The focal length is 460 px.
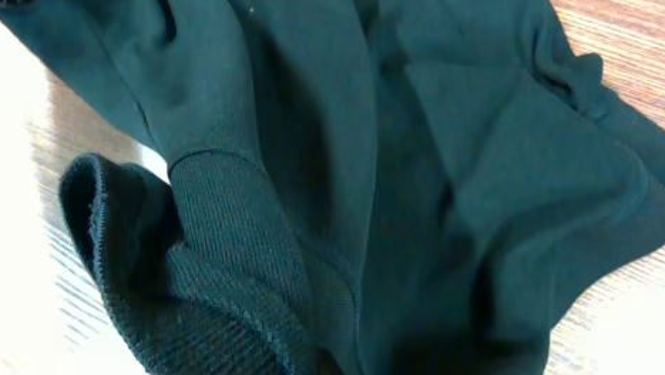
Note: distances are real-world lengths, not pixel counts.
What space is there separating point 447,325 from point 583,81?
0.531 ft

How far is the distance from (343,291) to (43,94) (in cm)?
29.6

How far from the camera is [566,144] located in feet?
0.896

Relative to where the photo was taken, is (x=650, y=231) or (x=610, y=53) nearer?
(x=650, y=231)

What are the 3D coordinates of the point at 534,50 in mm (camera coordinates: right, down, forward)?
(122, -83, 291)

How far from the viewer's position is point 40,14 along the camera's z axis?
0.976 ft

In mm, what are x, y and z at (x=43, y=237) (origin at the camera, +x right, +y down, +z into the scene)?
(-228, 39, 344)

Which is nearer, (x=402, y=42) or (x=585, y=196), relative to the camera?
(x=585, y=196)

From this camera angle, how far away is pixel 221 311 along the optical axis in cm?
9.9

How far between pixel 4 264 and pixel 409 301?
1.037 feet

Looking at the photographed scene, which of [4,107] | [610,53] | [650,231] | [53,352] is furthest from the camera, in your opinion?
[4,107]

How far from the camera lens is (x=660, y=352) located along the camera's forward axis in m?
0.266

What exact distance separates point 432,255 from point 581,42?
158 millimetres

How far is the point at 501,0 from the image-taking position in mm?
295

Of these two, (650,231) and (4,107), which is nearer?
(650,231)

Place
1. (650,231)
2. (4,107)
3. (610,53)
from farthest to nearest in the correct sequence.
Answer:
(4,107) > (610,53) > (650,231)

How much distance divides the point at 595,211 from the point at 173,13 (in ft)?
0.899

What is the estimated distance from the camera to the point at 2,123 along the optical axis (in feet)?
1.193

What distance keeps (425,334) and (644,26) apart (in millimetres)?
223

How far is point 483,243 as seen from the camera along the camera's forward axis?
280mm

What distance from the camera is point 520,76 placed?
0.940 ft

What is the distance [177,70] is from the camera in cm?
27.5

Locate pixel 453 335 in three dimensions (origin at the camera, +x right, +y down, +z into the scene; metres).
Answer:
(0.071, 0.087, 0.275)
